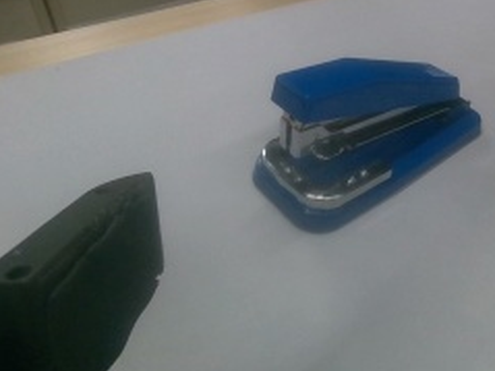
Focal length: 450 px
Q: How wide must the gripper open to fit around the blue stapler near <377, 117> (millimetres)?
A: 72 mm
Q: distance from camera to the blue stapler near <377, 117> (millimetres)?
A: 220 mm
